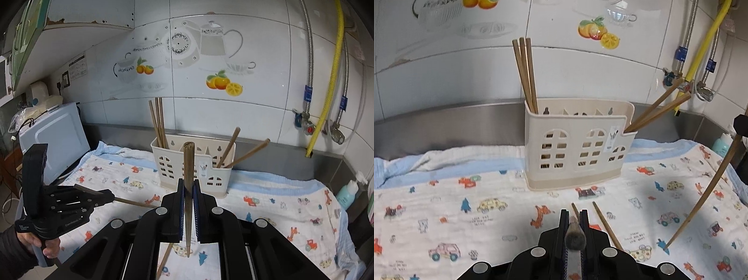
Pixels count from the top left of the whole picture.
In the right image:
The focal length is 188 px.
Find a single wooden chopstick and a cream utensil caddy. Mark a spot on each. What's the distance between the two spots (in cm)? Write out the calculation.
Single wooden chopstick: pixel (574, 232), depth ≈ 9.1 cm
Cream utensil caddy: pixel (576, 151), depth ≈ 28.8 cm
Difference across the image ≈ 5.9 cm
Depth difference = 28.8 − 9.1 = 19.7 cm
Total distance = √(difference across the image² + depth difference²) = √(5.9² + 19.7²) = 20.6 cm
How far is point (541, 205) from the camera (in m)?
0.296
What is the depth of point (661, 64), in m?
0.403
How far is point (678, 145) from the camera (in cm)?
55.0
